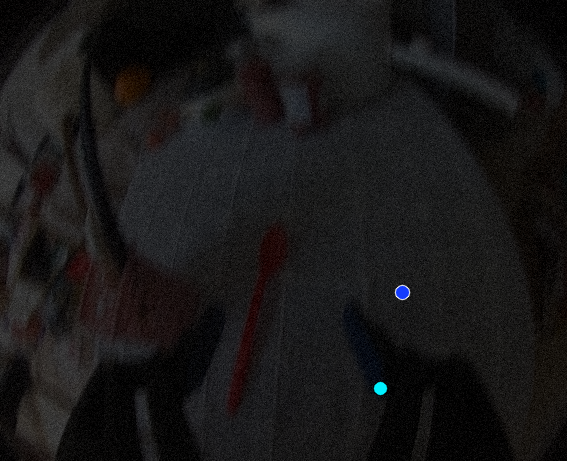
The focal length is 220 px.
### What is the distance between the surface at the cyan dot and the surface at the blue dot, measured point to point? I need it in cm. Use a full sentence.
The direct distance between the surface at the cyan dot and the surface at the blue dot works out to 12.9 cm.

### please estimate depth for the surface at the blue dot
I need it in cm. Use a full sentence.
Relative to the camera, the surface at the blue dot sits at a depth of 17.1 cm.

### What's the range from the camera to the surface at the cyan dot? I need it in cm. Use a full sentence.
Measured from the camera, the surface at the cyan dot is 6.2 cm away.

